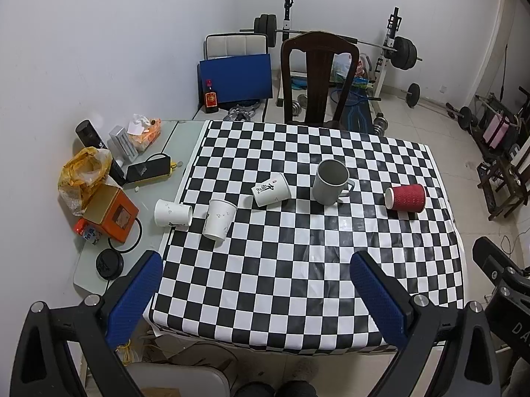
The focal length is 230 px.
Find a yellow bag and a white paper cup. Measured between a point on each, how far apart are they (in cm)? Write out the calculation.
Yellow bag: pixel (85, 172), depth ~ 46.7 cm
White paper cup: pixel (221, 210), depth ~ 52.6 cm
Offset across the image ~ 36.8 cm
Depth offset = 52.6 - 46.7 = 5.9 cm
Straight-line distance = sqrt(offset across the image**2 + depth offset**2) = sqrt(36.8**2 + 5.9**2) = 37.3 cm
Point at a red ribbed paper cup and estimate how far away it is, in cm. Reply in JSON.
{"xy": [408, 197], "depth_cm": 51.6}
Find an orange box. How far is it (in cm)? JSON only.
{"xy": [112, 212], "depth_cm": 48.7}
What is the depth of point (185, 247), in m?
0.538
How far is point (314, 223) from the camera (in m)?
0.564
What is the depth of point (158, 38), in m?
0.757
